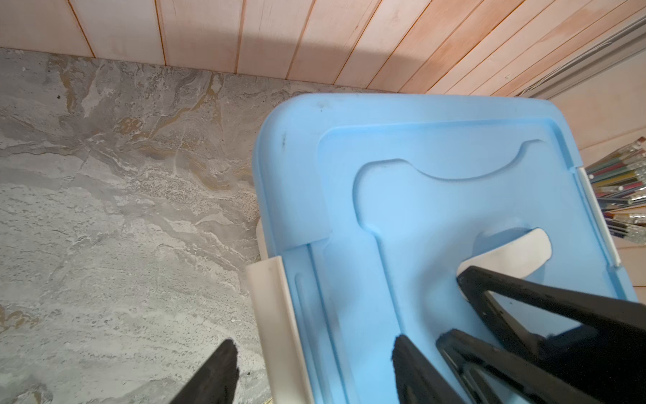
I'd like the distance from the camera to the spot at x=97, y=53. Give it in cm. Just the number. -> 24.5
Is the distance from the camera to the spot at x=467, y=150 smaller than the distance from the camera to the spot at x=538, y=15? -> Yes
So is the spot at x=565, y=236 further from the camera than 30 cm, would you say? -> No
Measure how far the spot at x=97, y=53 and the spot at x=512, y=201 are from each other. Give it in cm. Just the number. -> 40.7
